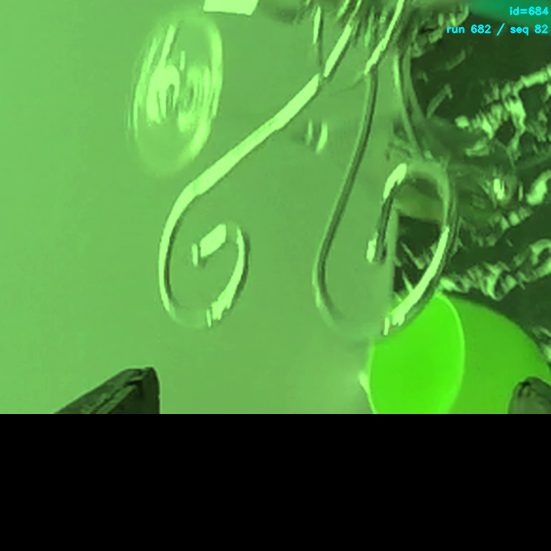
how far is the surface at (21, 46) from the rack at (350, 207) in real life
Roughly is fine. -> About 311 mm
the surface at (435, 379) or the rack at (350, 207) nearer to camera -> The surface at (435, 379)
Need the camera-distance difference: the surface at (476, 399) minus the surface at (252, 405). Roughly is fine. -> About -252 mm
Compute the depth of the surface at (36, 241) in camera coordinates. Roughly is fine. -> About 612 mm
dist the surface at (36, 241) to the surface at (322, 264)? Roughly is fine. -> About 240 mm
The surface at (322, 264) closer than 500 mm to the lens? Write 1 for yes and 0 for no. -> 0
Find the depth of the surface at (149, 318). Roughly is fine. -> About 641 mm
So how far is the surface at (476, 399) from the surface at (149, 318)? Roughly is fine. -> About 305 mm
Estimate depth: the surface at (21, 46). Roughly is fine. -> About 641 mm
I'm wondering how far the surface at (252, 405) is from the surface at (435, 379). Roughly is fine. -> About 240 mm
